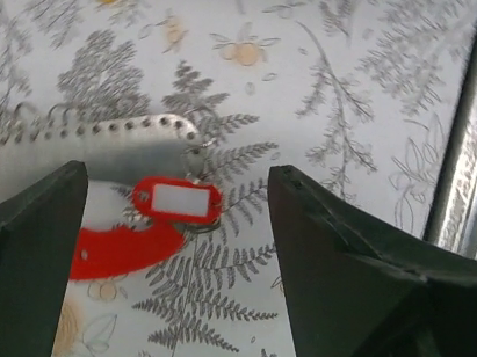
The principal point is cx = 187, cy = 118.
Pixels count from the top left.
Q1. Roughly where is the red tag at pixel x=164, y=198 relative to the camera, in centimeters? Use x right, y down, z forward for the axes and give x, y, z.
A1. (-1.2, 4.4, 24.4)

